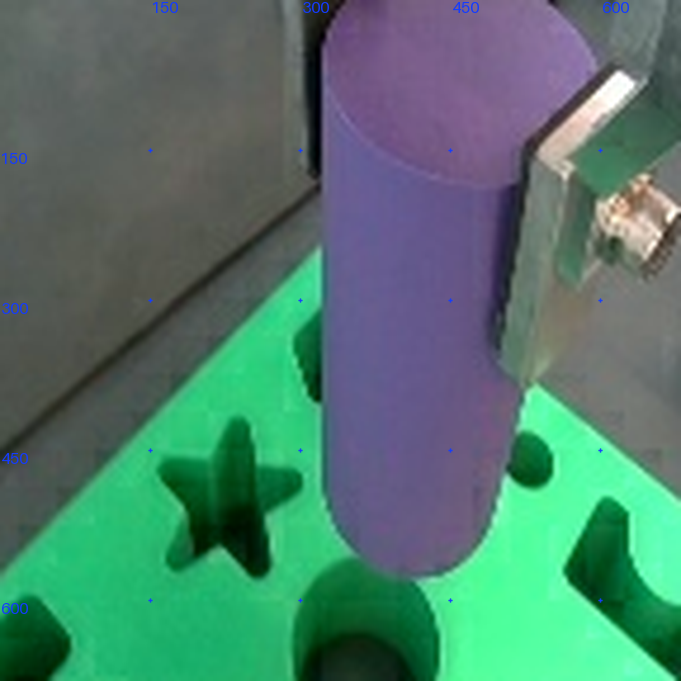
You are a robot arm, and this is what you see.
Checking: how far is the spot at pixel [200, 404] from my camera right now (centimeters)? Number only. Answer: 30.9
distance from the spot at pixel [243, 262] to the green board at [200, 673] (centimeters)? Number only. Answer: 20.7
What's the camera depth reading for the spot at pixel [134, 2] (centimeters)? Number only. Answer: 38.6
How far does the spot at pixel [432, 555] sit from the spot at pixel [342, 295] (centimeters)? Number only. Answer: 6.9
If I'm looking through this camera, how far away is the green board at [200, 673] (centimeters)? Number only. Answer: 25.2
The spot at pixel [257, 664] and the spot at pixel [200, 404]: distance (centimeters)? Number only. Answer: 8.9
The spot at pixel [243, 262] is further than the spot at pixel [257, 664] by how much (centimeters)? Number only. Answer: 16.8
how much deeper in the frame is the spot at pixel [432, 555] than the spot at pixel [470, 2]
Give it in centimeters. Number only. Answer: 4.6
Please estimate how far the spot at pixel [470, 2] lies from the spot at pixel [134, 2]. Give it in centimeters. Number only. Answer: 28.4
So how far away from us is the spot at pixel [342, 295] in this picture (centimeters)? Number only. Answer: 15.0
